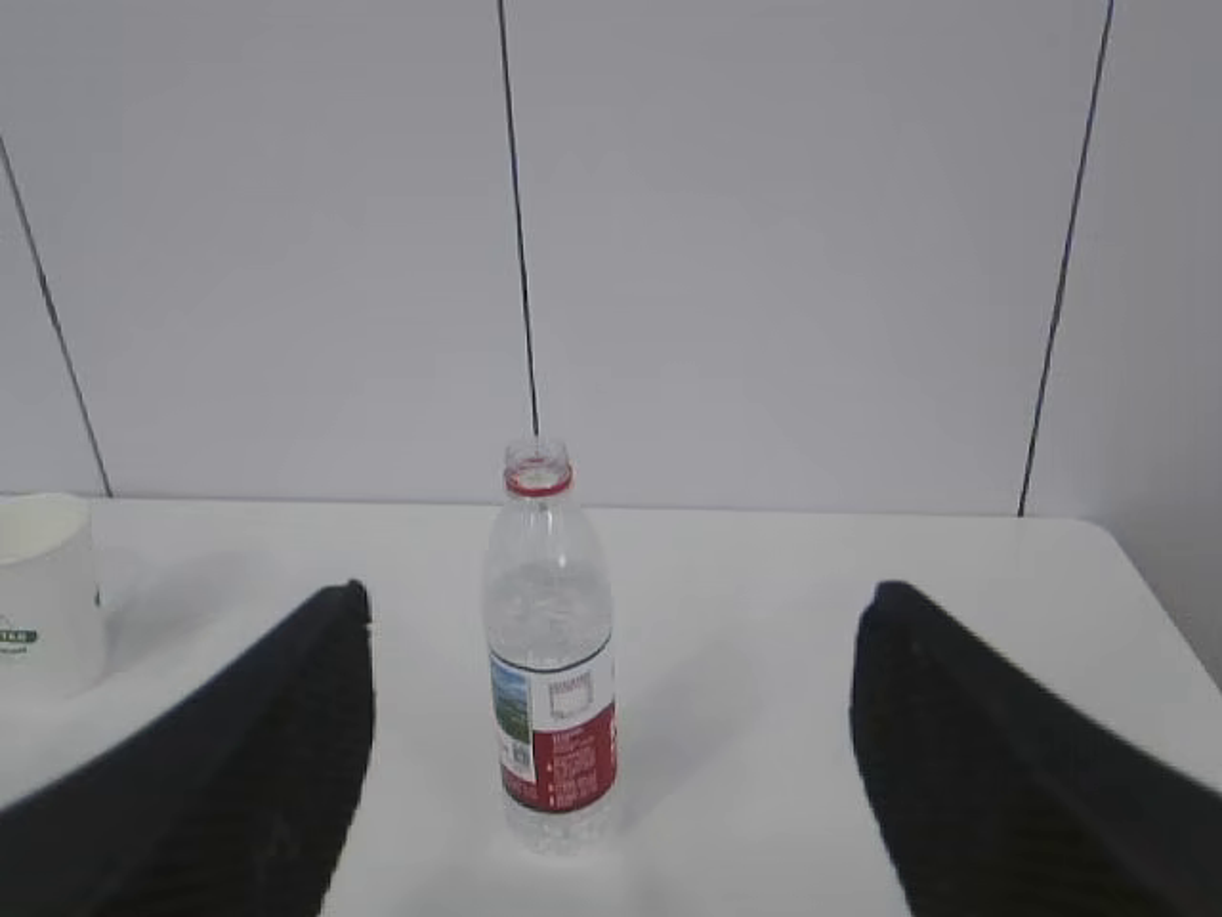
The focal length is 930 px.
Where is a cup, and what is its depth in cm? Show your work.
Pixel: (44, 591)
Opposite edges: (54, 493), (54, 696)
Apparent span = 696 - 493 = 203 px
True span: about 13.1 cm
Depth = focal length * true span / apparent span = 930 * 13.1 / 203 = 60.0 cm
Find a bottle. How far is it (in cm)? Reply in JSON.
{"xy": [550, 650], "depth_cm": 43.9}
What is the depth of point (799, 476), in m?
0.777
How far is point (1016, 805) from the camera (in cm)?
7.9
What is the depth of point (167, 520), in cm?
80.7
